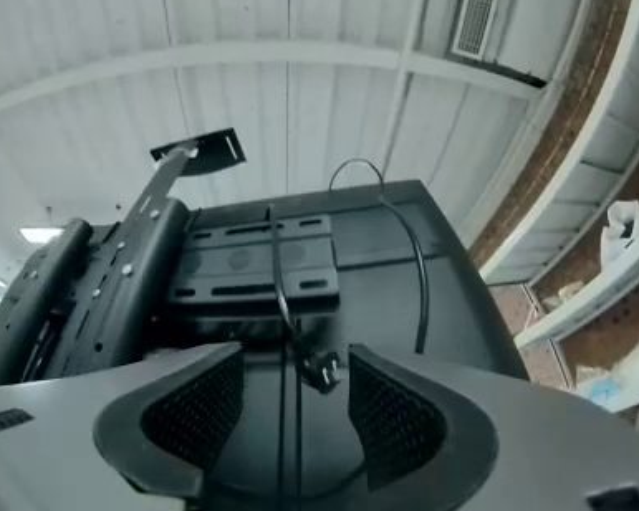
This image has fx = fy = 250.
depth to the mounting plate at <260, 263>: 30 centimeters
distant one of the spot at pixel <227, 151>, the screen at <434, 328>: The spot at pixel <227, 151>
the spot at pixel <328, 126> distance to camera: 164 centimeters
